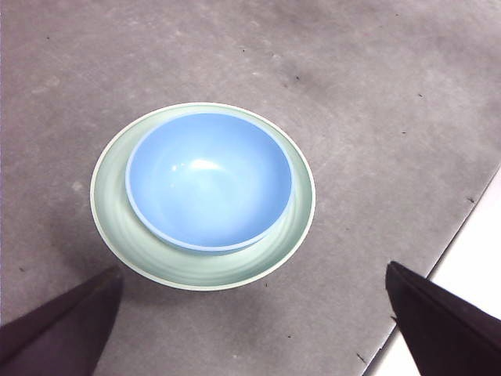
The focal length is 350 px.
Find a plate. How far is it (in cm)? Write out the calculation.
Pixel: (134, 244)
Endpoints: (90, 197), (315, 197)
Size in pixels = 315 - 90 = 225 px
Real size ≈ 17.2 cm
Depth = focal length * real size / size in pixels = 350 * 17.2 / 225 = 26.8 cm
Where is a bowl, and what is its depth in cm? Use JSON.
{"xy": [209, 178], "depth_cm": 34.0}
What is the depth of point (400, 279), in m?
0.11
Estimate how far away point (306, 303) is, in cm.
30.2
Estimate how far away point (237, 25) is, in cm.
49.7
